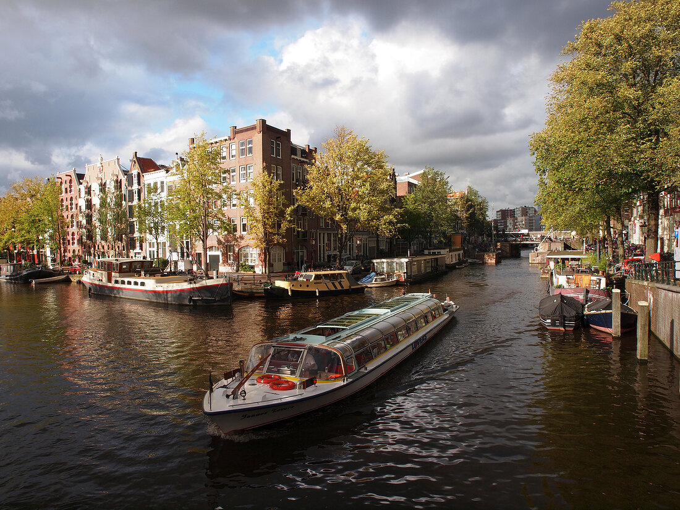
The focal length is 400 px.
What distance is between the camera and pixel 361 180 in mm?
46812

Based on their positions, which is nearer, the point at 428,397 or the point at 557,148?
the point at 428,397

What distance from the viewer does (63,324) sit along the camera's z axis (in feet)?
93.3

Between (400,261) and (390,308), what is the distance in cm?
2855

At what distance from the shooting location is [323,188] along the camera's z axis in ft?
157

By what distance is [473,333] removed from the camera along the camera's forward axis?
24031 millimetres

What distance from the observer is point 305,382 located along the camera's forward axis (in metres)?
12.3

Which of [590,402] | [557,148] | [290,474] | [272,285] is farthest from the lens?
[272,285]

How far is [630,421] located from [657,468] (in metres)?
2.76

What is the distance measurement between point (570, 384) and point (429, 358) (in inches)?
239

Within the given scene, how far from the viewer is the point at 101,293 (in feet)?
144

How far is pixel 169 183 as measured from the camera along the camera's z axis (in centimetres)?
6269

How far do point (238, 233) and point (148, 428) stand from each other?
4305 centimetres

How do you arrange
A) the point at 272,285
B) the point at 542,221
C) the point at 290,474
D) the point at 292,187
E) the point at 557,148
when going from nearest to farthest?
the point at 290,474, the point at 557,148, the point at 272,285, the point at 542,221, the point at 292,187

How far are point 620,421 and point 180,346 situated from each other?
65.4ft

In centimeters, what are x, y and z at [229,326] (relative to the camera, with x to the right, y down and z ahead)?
(-752, 482, 2714)

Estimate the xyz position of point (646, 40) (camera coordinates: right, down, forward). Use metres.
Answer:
(20.36, -14.23, 26.56)

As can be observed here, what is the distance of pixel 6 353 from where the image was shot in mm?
21234

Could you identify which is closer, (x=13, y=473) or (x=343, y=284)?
(x=13, y=473)

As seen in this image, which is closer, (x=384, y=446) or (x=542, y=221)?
(x=384, y=446)

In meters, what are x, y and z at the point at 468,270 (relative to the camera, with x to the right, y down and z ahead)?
(23.29, 2.79, 72.38)

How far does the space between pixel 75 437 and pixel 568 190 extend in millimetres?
35283

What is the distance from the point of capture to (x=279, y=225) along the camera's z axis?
52.3 m
